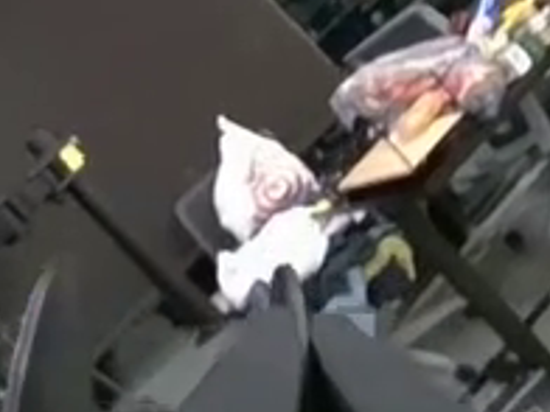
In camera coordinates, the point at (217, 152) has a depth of 11.2 feet.
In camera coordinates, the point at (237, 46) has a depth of 11.4 feet.
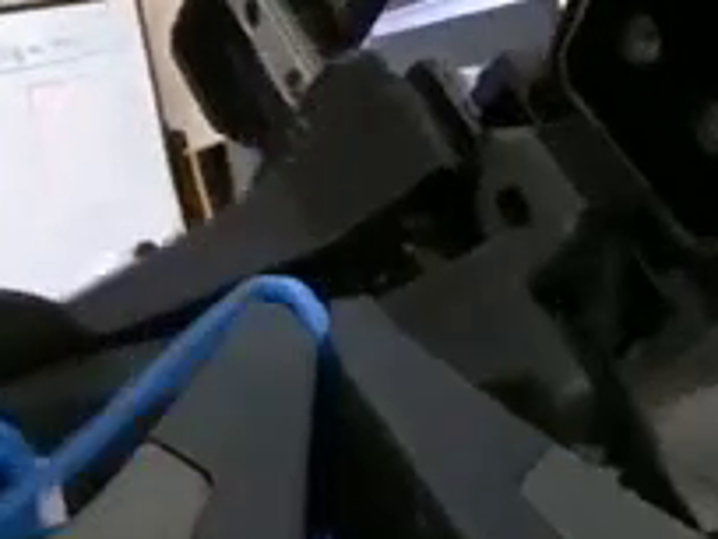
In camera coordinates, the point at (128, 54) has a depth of 10.2 feet.
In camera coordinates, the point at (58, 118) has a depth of 9.7 feet.
